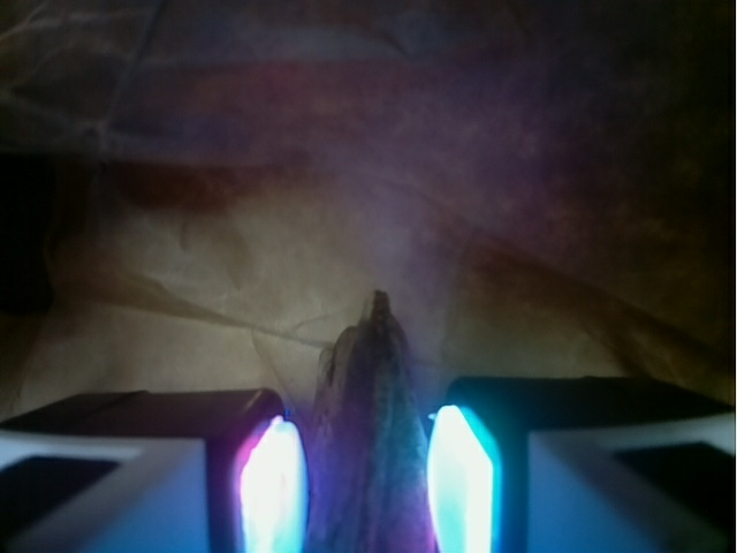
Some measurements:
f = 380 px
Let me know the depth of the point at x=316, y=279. ~7.3 cm
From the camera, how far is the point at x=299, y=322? ~7.3 cm
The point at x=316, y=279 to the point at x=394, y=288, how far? ~1.5 cm
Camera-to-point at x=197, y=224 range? ~7.1 cm
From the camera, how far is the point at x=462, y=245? ~7.3 cm
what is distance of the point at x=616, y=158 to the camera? ~7.3 cm
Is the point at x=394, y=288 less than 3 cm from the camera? no
